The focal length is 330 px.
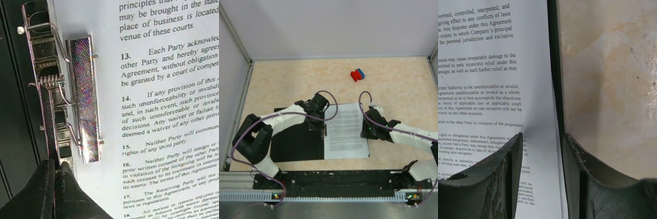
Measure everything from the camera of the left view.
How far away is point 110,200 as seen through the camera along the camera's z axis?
197mm

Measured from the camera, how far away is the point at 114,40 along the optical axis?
14.4cm

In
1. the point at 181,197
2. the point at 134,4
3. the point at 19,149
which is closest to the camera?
the point at 134,4

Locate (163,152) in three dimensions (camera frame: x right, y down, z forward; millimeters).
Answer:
(29, 24, 188)

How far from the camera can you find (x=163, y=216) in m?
0.219

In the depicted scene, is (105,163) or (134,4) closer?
(134,4)

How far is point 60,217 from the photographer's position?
83mm

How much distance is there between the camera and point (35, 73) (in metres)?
0.139

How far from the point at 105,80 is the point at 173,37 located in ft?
0.114

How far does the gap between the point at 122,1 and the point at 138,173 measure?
3.89 inches

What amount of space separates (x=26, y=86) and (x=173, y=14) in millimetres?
71

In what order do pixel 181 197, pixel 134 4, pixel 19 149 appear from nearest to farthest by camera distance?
pixel 134 4 → pixel 19 149 → pixel 181 197

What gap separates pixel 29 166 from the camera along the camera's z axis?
169 millimetres

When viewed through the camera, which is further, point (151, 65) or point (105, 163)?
point (105, 163)

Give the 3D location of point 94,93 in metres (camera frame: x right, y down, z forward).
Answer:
(-0.007, -0.007, 0.150)

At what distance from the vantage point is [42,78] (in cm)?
13.7

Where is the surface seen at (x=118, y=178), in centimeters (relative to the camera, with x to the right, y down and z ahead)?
(0.5, 4.0, 19.1)

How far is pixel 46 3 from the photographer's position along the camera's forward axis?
12.7cm

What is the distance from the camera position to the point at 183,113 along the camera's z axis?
17.8 centimetres

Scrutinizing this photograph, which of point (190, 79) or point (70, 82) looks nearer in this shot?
point (70, 82)

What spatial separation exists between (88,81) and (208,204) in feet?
0.448

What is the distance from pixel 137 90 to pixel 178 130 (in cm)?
3.8

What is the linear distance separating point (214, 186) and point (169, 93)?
0.086 m
